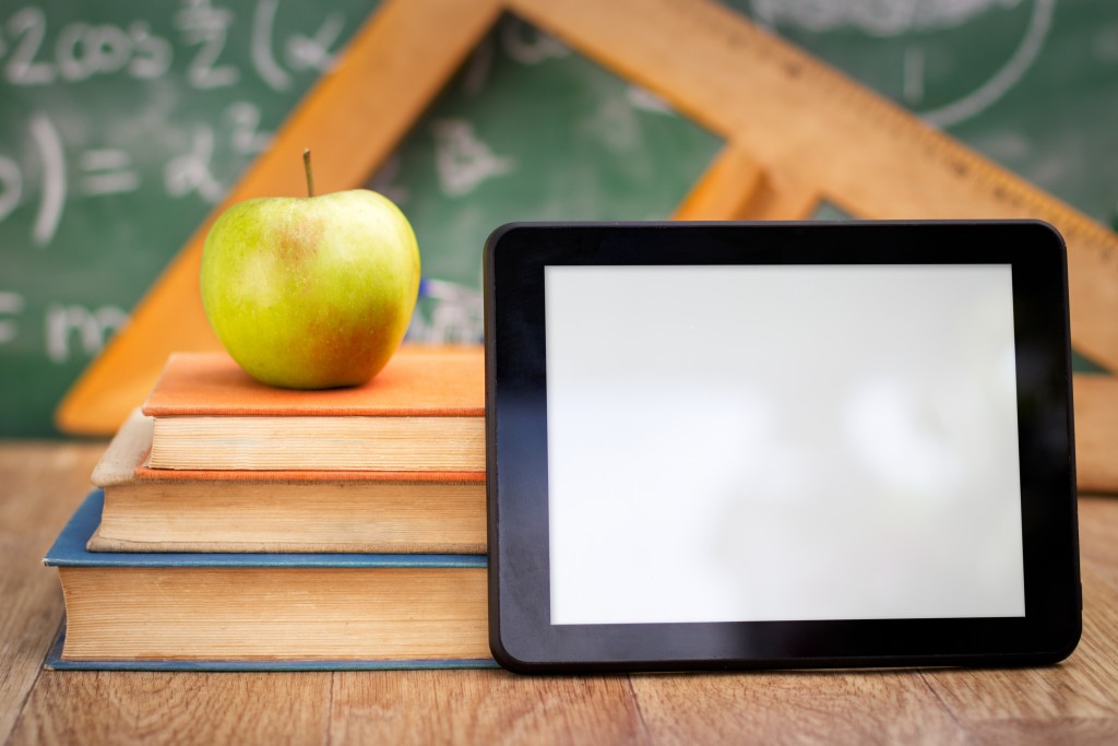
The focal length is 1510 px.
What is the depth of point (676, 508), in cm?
52.9
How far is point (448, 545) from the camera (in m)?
0.543
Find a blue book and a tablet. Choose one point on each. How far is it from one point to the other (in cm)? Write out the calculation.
Blue book: at (265, 607), depth: about 53.7 cm
Tablet: at (780, 446), depth: about 53.4 cm
Difference in the image plane: about 19.1 cm
Depth difference = 53.7 - 53.4 = 0.3 cm
Straight-line distance = sqrt(difference in the image plane^2 + depth difference^2) = sqrt(19.1^2 + 0.3^2) = 19.1 cm
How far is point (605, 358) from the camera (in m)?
0.533
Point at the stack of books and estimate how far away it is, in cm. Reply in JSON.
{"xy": [286, 525], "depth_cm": 54.2}
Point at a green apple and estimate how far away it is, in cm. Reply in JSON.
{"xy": [312, 286], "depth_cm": 56.5}
